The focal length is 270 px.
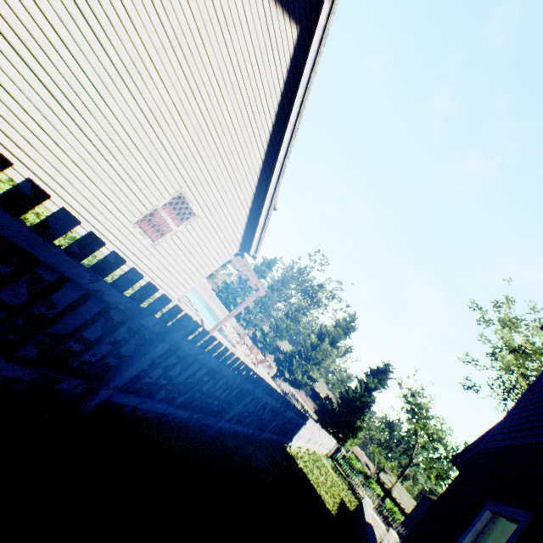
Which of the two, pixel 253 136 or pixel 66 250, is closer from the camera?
pixel 66 250

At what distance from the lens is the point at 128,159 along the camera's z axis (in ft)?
19.2

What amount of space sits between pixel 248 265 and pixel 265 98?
556 cm

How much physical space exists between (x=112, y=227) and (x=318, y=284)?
46261 millimetres

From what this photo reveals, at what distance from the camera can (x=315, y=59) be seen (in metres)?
6.67

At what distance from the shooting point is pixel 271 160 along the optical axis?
8.16 m

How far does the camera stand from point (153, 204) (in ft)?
22.2

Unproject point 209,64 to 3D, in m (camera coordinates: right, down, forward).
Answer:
(-1.31, -4.40, 5.78)

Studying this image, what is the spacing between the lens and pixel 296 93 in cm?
698

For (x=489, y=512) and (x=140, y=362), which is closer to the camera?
(x=140, y=362)

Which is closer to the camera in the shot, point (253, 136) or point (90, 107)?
point (90, 107)

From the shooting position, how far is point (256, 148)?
7609 millimetres

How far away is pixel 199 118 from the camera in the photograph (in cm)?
626

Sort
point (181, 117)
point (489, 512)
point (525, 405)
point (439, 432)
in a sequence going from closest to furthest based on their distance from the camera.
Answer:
point (489, 512) → point (525, 405) → point (181, 117) → point (439, 432)

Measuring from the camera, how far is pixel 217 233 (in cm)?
851

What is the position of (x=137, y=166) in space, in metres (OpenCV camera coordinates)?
(-2.99, -2.33, 6.04)

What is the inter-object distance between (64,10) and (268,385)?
708cm

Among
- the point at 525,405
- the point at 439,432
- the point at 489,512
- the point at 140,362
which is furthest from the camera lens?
the point at 439,432

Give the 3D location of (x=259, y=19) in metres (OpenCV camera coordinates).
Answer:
(-0.26, -5.44, 5.85)

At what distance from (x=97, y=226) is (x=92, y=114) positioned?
233cm

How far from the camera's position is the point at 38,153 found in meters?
4.94

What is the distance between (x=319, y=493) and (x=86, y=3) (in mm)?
13633

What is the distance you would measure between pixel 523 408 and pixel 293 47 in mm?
8981
